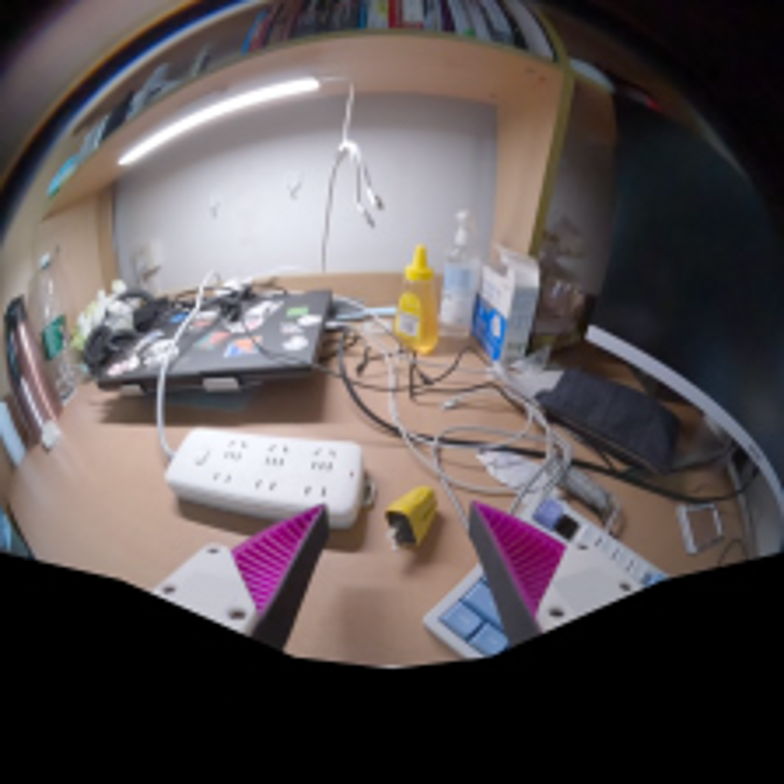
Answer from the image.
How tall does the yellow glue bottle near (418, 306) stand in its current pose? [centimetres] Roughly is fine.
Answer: 12 cm.
